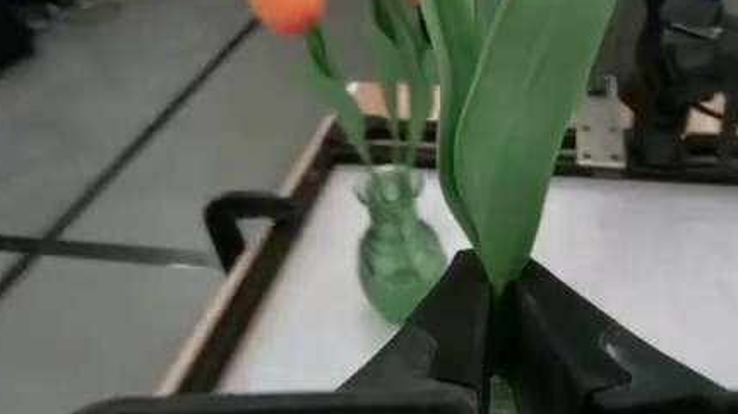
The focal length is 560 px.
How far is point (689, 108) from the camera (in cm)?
54.9
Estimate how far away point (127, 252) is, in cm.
180.1
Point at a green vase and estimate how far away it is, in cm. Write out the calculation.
Location: (403, 262)
Endpoints: (359, 246), (440, 244)
Size in pixels = sqrt((440 - 359)^2 + (246 - 244)^2) = 81 px
Real size: about 6.4 cm
Depth = focal length * real size / size in pixels = 560 * 6.4 / 81 = 44.2 cm
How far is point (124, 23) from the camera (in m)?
3.38
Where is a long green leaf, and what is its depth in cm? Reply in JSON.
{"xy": [461, 45], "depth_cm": 10.7}
